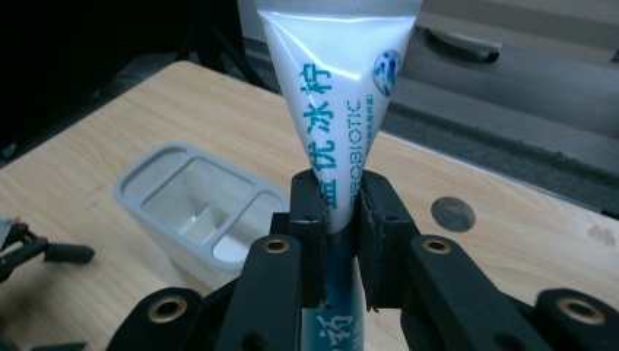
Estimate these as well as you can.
| the tube near <332, 145> to point <295, 155> dist | 0.358 meters |
| lens-to-tube near <332, 145> distance | 0.083 meters |
| point <264, 155> camera range | 0.441 meters |
| point <583, 220> depth value | 0.360 meters |
| less depth (point <111, 35> vs point <339, 185>) | Point <339, 185> |
